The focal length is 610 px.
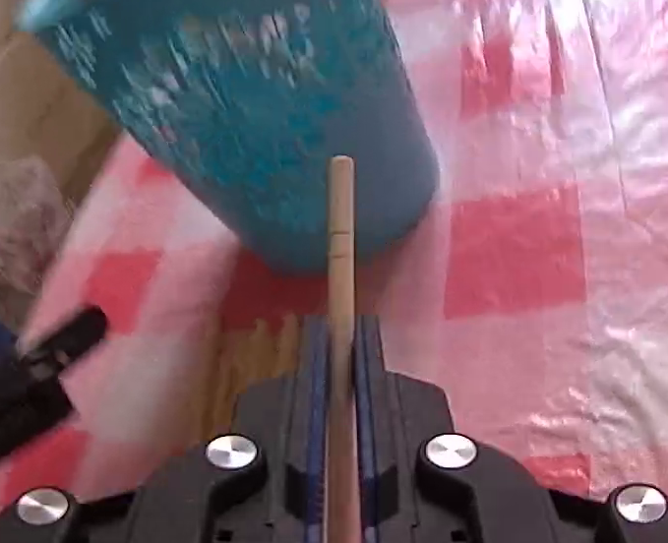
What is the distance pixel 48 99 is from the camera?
125.4cm

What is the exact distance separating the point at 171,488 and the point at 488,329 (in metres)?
0.165

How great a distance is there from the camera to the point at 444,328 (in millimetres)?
228

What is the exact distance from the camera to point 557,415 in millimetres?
186

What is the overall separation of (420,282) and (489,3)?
199 millimetres

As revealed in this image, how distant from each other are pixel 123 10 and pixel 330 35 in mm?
69

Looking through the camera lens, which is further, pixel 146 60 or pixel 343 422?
pixel 146 60

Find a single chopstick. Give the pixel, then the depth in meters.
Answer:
[341,236], 0.148 meters

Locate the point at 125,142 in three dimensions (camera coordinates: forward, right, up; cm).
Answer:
(42.4, -15.6, 9.3)

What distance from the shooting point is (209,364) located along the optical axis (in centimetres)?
27.1

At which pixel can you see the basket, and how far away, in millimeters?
[232, 58], 177 millimeters

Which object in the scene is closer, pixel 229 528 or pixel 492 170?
pixel 229 528

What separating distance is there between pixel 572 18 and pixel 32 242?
0.909 meters

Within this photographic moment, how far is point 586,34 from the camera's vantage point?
28.0 cm

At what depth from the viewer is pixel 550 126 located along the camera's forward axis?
260mm

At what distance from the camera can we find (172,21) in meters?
0.163

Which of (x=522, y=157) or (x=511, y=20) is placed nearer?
(x=522, y=157)

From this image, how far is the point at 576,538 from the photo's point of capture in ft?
0.228

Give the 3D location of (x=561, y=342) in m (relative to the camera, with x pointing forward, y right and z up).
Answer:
(0.200, 0.079, -0.027)
